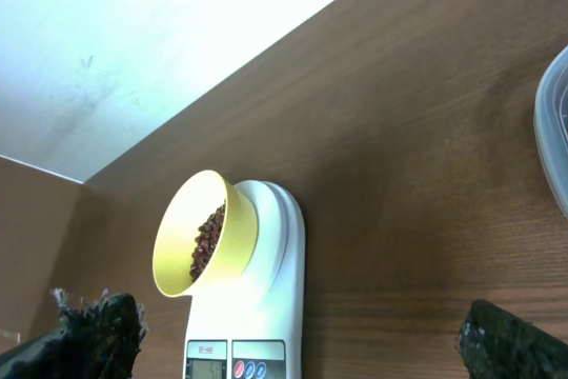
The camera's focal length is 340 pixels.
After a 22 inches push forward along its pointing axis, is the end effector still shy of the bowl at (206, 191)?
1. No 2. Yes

1

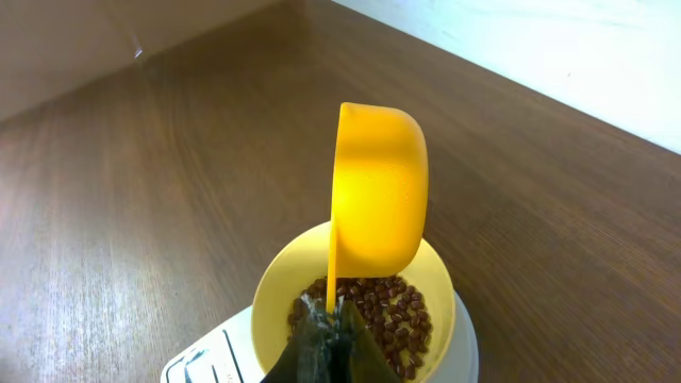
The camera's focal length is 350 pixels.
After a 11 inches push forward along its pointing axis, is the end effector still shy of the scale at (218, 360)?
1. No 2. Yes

1

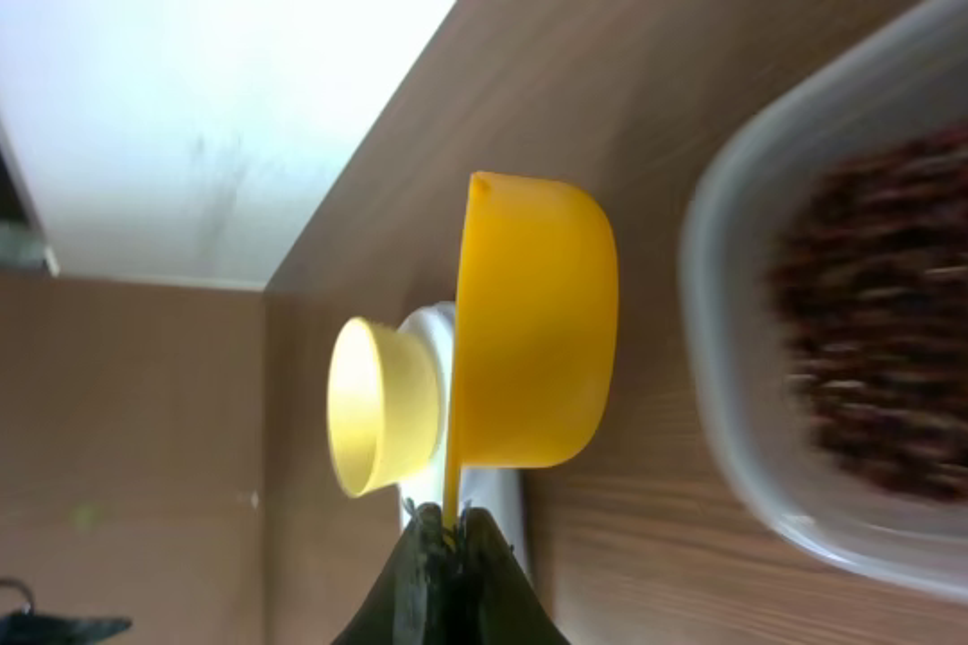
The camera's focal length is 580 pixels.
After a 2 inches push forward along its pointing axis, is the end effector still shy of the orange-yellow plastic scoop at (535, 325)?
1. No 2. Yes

1

